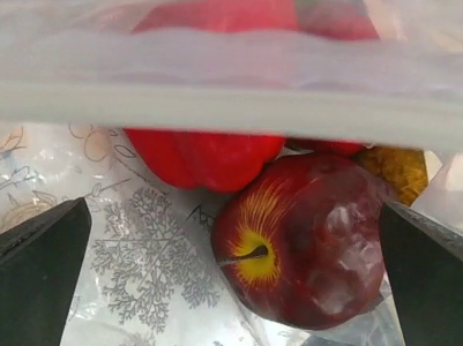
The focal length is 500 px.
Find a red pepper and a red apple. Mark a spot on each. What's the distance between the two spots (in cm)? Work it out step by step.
Red pepper: pixel (206, 157), depth ≈ 18.7 cm
Red apple: pixel (301, 239), depth ≈ 19.1 cm
Offset in the image plane ≈ 4.8 cm
Depth offset = 19.1 - 18.7 = 0.4 cm
Distance = sqrt(offset in the image plane^2 + depth offset^2) = sqrt(4.8^2 + 0.4^2) = 4.8 cm
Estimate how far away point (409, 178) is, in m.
0.215
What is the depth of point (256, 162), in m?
0.197
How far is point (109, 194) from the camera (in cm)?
20.0
